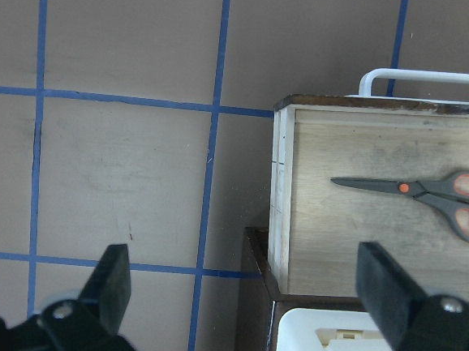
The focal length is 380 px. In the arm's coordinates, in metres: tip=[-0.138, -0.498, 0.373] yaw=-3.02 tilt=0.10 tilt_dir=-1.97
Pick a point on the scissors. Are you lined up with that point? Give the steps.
Scissors: at (448, 194)
Spot straight below the gripper: (216, 152)
Gap right in the picture ≈ 0.252 m
Gap up in the picture ≈ -0.039 m
Picture right, in the arm's axes = (cos(yaw), sin(yaw)) = (cos(-3.02), sin(-3.02)) = (-0.993, -0.121)
Picture up, in the arm's axes = (-sin(yaw), cos(yaw)) = (0.121, -0.993)
Move = gap right × picture right + gap up × picture up = 0.252 × (-0.993, -0.121) + (-0.039) × (0.121, -0.993) = (-0.255, 0.008) m
New position = tip + move = (-0.138, -0.498) + (-0.255, 0.008) = (-0.393, -0.490) m
Distance to move = √((-0.255)² + 0.008²) = 0.255 m
Lined up (within 0.02 m)? 0.255 ≥ 0.02, so no
